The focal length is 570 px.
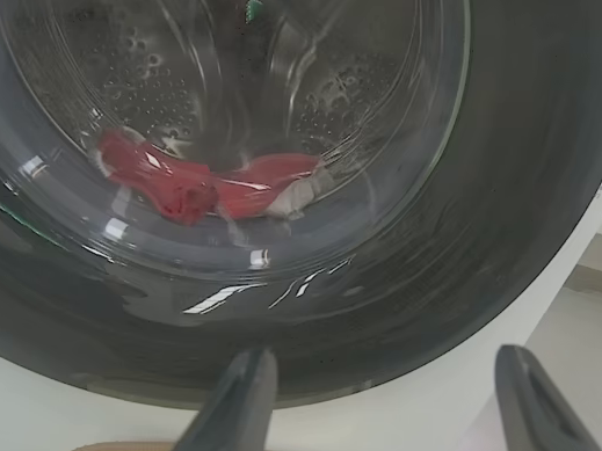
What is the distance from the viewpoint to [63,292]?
15.61 inches

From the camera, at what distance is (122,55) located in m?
0.430

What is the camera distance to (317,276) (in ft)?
1.335

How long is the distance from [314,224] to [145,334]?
5.69 inches

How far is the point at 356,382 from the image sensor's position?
40.4cm

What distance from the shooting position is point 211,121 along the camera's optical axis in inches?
17.69

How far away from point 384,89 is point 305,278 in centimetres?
14.2

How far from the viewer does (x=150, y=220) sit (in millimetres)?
448

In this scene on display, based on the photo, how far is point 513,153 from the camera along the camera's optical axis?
1.110ft

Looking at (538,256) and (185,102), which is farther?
(185,102)

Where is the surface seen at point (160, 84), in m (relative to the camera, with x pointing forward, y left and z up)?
(0.438, 0.097, 0.098)

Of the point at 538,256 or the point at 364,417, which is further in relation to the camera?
the point at 364,417

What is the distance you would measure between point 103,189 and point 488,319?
0.298m

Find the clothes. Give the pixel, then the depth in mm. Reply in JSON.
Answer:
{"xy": [198, 188], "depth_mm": 465}

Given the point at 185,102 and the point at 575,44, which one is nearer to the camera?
the point at 575,44

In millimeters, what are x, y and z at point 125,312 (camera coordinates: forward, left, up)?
(404, 119, -61)

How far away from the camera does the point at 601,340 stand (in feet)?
3.837

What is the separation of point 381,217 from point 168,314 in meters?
0.164
